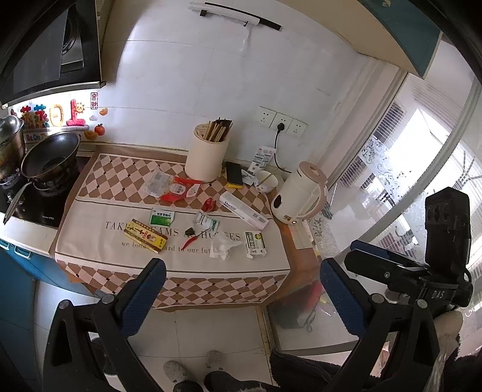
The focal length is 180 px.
**Question:** To grasp the green-white box near (x=255, y=243), what opening width is needed? Tell me briefly.
**Answer:** The green-white box near (x=255, y=243) is approximately 6.8 cm in width.

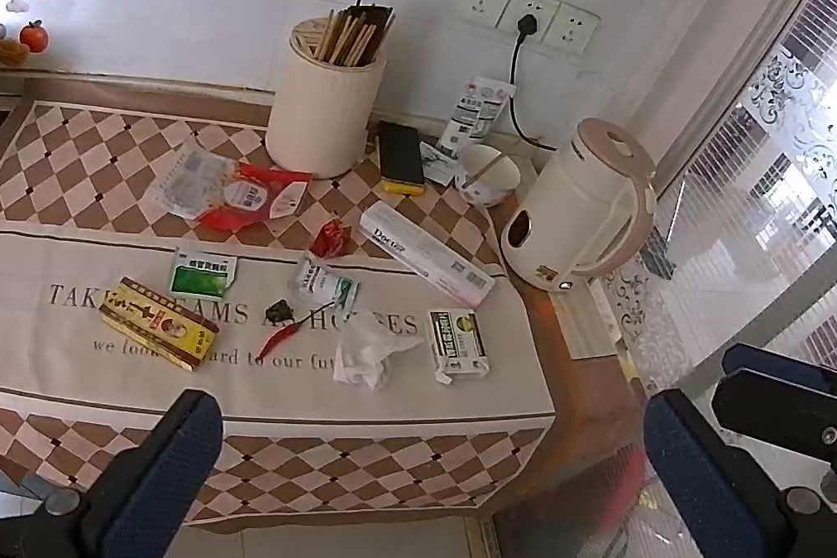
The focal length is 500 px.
**Question:** To grasp the small bowl, what opening width is needed? Tell me briefly.
**Answer:** The small bowl is approximately 10.8 cm in width.

